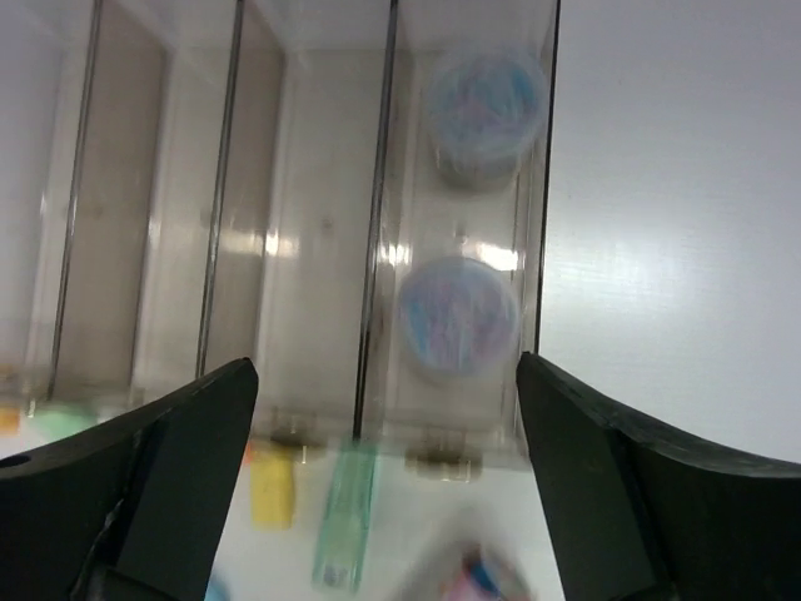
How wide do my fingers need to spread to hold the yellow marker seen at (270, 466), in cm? Approximately 2 cm.
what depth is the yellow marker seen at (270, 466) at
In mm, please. Approximately 277 mm.
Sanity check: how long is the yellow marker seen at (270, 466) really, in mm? I make the yellow marker seen at (270, 466) about 44 mm.
